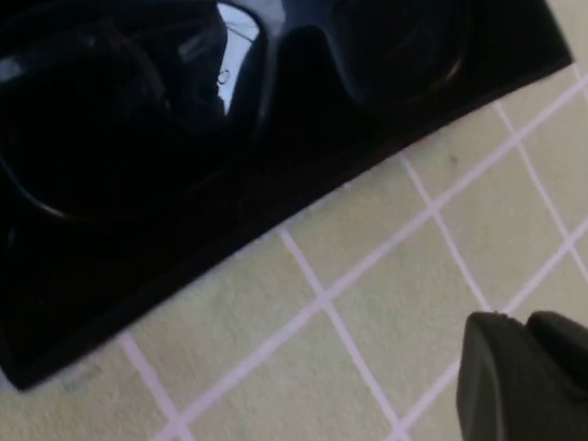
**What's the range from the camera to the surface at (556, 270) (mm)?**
about 175 millimeters

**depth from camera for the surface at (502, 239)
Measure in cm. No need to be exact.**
about 17 centimeters

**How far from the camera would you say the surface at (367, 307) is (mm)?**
about 144 millimeters

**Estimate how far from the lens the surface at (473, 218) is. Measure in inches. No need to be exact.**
about 6 inches

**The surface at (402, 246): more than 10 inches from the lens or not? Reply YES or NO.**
NO

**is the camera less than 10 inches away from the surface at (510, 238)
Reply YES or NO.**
YES

